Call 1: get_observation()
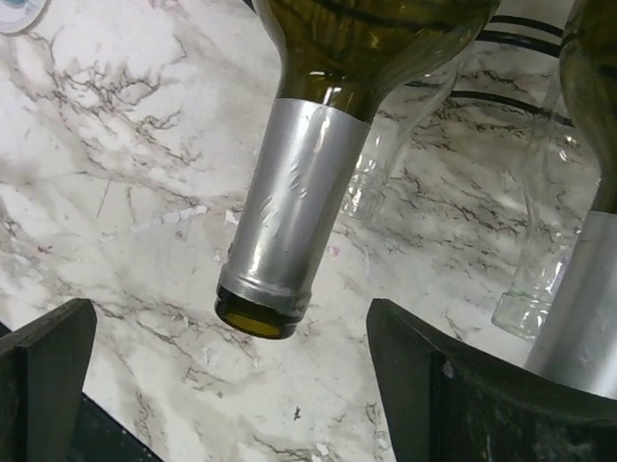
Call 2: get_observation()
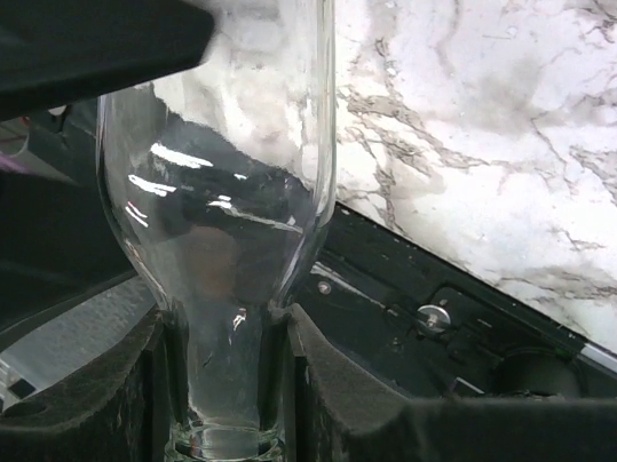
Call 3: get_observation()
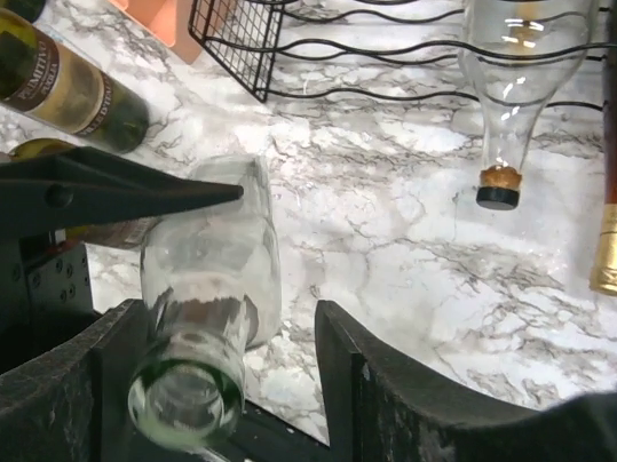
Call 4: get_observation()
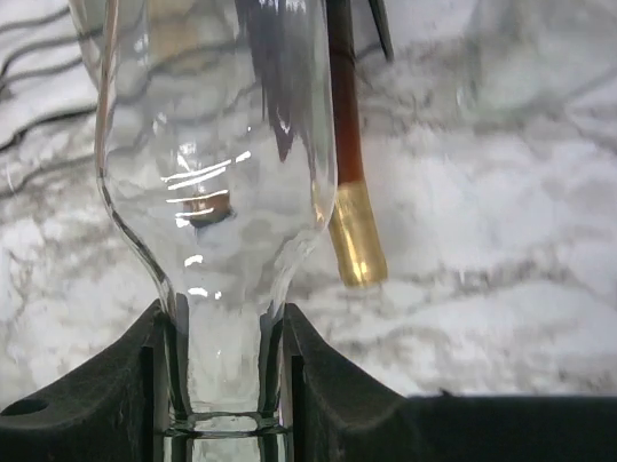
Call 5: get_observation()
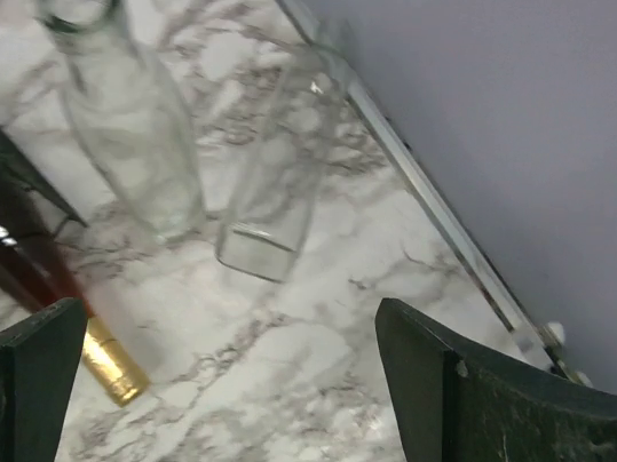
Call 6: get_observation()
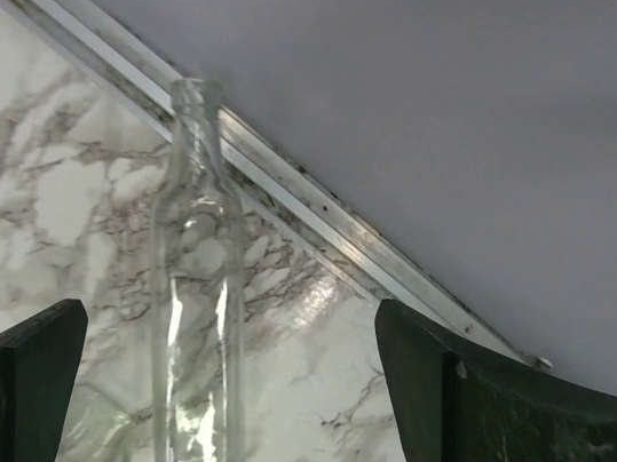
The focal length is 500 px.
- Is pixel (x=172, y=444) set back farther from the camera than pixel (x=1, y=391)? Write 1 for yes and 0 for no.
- 1
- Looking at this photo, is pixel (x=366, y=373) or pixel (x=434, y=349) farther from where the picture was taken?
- Pixel (x=366, y=373).
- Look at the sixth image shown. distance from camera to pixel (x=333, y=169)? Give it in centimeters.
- Roughly 33.7cm from the viewpoint.
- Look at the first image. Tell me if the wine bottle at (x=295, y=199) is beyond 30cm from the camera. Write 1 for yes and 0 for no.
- 0
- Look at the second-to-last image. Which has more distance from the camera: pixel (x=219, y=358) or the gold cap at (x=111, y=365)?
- Pixel (x=219, y=358) is more distant.
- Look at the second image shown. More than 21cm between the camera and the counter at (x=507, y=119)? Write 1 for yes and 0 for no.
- 1
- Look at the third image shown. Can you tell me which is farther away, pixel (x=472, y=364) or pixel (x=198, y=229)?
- The more distant is pixel (x=472, y=364).
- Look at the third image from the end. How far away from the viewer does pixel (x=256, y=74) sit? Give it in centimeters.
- About 11.8cm from the camera.
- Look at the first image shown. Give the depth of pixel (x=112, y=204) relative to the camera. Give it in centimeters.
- It's about 33.5cm away.
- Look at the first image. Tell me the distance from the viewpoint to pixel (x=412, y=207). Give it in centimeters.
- The camera is 28.8cm from pixel (x=412, y=207).
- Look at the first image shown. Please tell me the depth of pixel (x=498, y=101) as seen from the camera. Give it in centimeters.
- Roughly 27.5cm.
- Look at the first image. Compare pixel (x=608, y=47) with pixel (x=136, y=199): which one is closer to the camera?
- Pixel (x=608, y=47) is nearer.
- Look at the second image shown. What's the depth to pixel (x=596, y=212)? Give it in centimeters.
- Estimated at 36.4cm.
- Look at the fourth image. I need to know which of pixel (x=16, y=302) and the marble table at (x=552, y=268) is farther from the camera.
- It would be pixel (x=16, y=302).
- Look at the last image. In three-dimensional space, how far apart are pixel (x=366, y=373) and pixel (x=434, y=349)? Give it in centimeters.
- Around 26.2cm.
